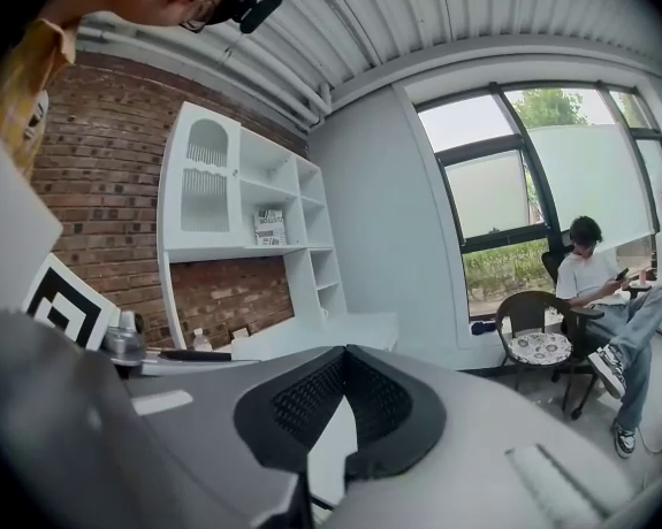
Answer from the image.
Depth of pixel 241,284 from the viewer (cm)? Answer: 94.3 centimeters
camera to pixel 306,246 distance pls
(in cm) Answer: 100.5 centimeters
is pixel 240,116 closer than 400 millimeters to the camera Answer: No
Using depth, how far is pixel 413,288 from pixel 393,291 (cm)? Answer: 16.5 centimeters
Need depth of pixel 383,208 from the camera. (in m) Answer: 1.301 meters
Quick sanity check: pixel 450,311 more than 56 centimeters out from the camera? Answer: Yes
